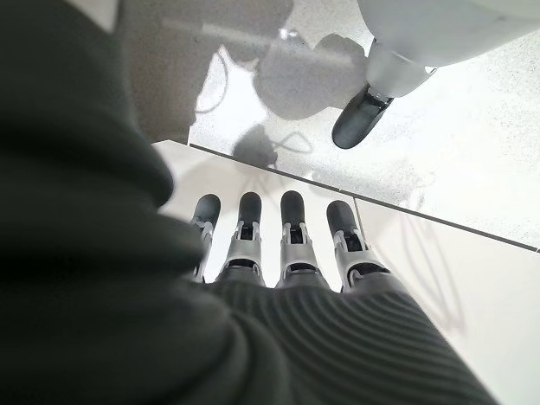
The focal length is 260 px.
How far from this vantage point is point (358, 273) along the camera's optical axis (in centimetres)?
8.6

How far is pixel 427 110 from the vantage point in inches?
19.24

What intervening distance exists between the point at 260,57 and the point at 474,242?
51.6cm

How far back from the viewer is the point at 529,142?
469mm

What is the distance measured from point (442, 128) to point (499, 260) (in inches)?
9.42

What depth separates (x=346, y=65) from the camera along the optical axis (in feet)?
1.599

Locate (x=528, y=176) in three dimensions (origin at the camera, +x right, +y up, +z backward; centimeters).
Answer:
(45.4, 4.6, -48.0)

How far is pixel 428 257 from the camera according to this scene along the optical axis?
0.365 m

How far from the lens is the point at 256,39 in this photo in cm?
50.4

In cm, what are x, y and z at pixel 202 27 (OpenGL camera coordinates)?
(-13.9, 35.6, -51.7)

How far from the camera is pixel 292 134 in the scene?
1.784 feet

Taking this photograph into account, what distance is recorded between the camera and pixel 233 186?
410 millimetres

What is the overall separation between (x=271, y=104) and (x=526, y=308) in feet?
1.617

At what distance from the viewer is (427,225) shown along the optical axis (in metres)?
0.485

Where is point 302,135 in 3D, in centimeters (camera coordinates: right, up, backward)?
(6.6, 13.9, -54.1)

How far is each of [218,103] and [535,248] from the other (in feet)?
2.254

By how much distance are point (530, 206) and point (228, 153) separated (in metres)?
0.584

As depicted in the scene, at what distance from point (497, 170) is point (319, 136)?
1.045ft
